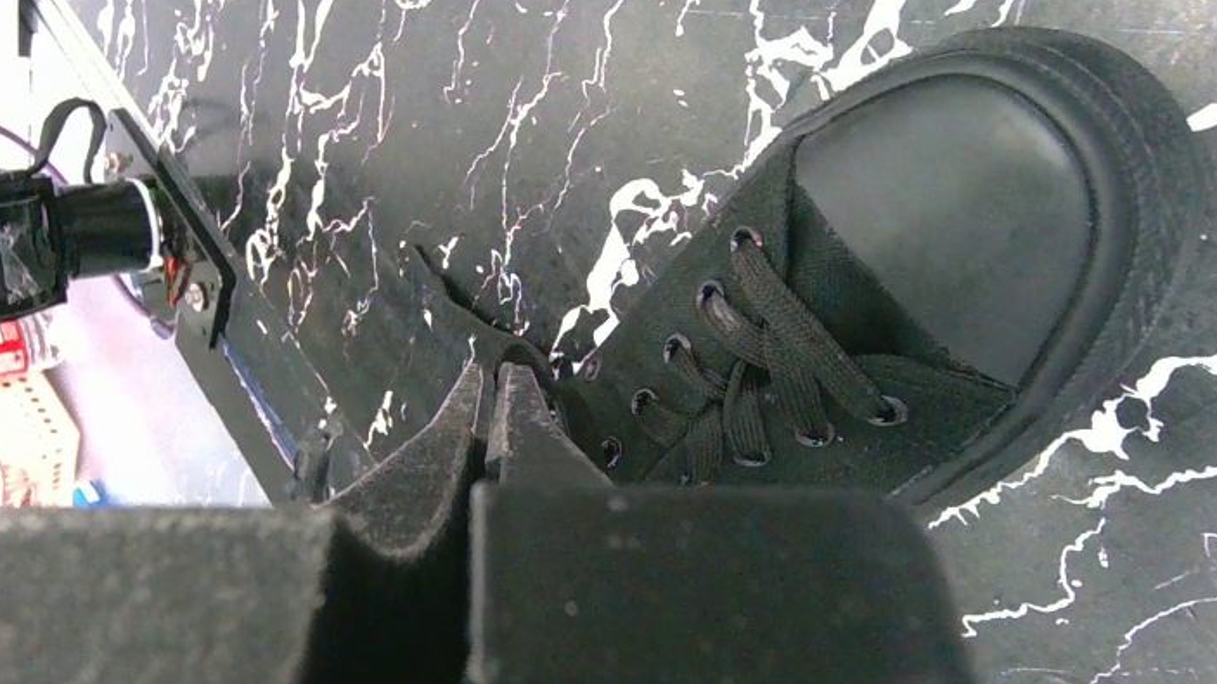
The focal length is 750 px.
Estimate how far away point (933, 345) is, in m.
0.144
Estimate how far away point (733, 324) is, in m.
0.168
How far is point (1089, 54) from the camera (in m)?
0.127
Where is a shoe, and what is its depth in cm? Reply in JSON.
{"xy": [899, 310], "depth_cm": 14.6}
